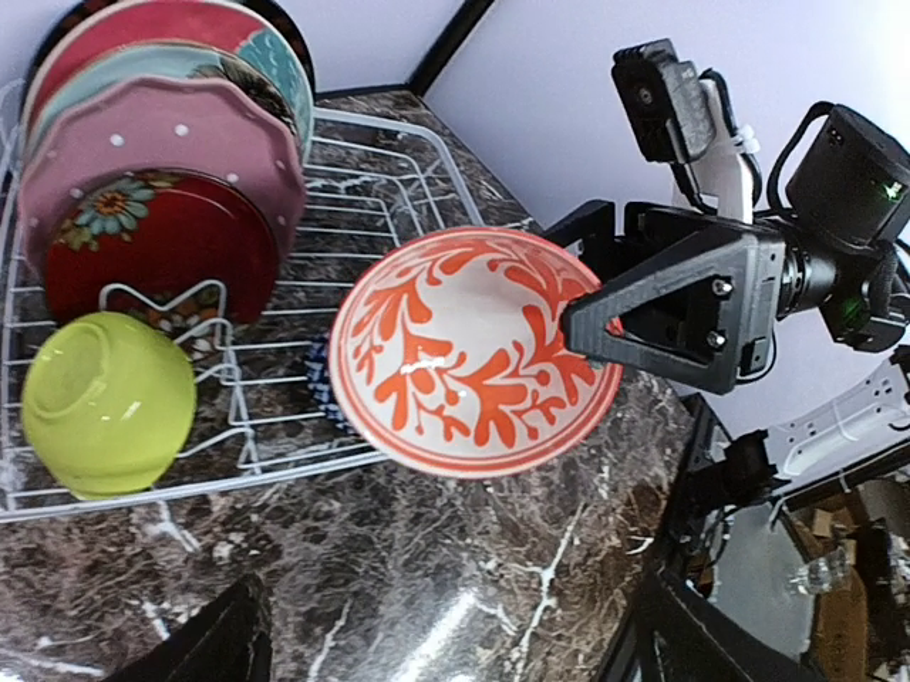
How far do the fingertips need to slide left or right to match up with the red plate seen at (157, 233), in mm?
left: 176 mm
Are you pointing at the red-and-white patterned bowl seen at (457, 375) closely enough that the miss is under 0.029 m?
yes
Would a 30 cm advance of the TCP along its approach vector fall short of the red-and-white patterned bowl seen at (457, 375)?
no
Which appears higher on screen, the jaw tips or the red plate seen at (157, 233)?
the red plate seen at (157, 233)
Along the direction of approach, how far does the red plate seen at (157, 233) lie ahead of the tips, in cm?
approximately 19.6 cm
